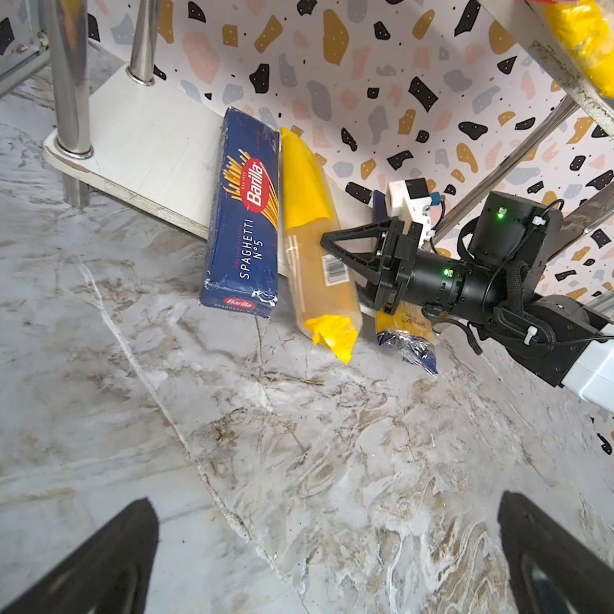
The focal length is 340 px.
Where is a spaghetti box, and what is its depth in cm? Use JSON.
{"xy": [242, 252], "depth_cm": 32.5}
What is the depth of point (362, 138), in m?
0.62
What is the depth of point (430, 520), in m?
0.42
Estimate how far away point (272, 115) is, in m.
0.59
